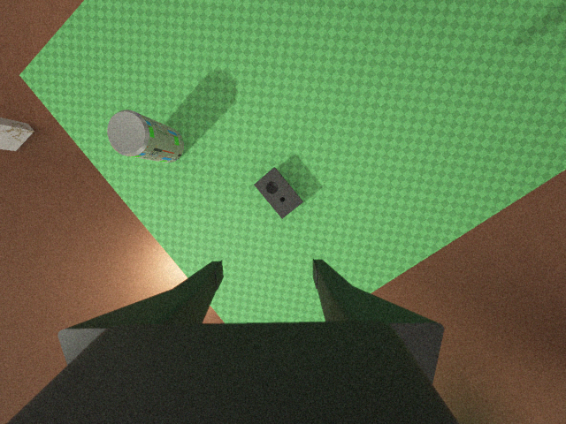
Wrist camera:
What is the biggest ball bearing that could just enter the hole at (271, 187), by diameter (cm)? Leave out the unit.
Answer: 2.5
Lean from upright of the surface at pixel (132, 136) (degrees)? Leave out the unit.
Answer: 90
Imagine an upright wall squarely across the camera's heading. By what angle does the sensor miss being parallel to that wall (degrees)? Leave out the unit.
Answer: 81
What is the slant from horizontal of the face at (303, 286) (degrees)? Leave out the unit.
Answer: 0
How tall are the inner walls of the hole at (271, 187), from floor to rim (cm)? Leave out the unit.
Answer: 1.2
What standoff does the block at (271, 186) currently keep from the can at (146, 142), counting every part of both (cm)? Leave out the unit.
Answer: 17.2
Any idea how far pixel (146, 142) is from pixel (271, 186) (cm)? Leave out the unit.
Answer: 22.5
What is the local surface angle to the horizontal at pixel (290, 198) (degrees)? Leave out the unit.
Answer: 1
